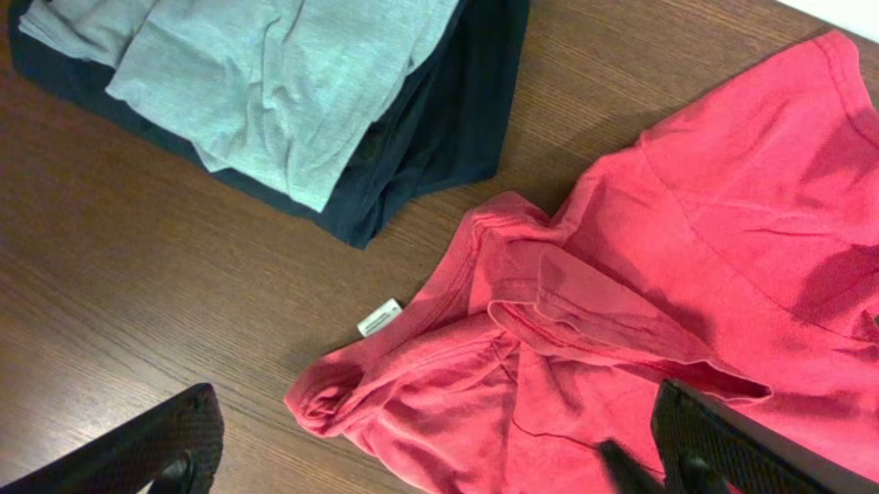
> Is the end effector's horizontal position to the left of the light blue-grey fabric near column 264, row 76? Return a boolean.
False
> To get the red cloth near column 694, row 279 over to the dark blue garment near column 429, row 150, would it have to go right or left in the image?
Left
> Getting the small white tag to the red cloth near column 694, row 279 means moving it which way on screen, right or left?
Right
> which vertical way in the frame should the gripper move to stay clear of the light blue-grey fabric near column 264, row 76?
Down
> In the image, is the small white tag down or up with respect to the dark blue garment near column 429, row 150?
Down
